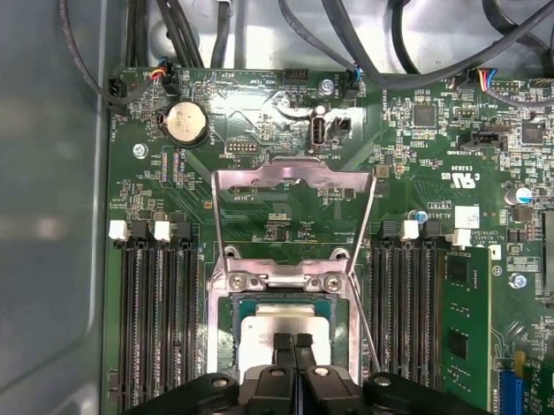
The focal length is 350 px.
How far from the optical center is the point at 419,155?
182 mm

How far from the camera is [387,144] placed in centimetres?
18.2

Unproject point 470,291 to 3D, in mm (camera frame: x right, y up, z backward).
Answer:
(86, -37, -154)

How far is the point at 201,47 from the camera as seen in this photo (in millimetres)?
198

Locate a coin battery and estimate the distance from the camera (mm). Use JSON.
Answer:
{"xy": [186, 123], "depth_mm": 173}

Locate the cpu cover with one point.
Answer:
(294, 176)

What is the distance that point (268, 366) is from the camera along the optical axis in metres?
0.116

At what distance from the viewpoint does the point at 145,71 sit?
18.0 centimetres

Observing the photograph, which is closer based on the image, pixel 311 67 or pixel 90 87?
pixel 90 87

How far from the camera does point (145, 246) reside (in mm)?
168

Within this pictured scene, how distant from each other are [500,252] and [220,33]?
19.1cm

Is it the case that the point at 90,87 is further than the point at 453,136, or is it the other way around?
the point at 453,136

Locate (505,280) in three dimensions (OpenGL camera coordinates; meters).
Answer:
(0.118, -0.038, -0.180)

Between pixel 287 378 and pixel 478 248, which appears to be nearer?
pixel 287 378

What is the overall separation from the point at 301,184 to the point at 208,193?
0.047 meters

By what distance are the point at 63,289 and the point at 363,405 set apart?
125mm

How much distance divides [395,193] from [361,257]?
0.122 feet

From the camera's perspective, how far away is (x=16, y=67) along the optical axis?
114mm

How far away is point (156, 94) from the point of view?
179 millimetres
